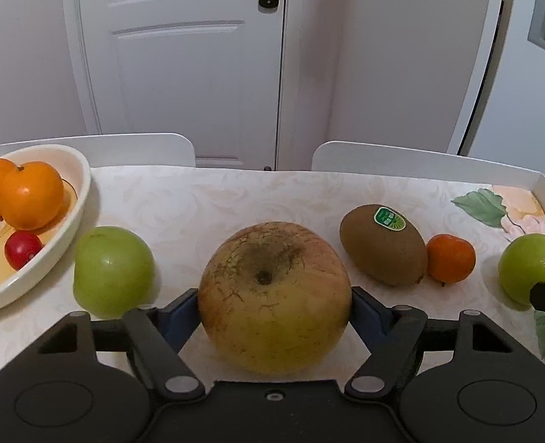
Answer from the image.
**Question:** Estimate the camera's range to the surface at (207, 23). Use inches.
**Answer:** 35.6 inches

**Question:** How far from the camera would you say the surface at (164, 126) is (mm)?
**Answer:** 1175 millimeters

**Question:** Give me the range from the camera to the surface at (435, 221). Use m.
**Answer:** 0.248 meters

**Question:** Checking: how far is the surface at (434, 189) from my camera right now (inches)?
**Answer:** 10.8 inches

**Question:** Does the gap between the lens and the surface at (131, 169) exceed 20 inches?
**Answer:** nope

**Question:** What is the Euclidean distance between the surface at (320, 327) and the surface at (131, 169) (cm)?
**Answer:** 23.6 centimeters

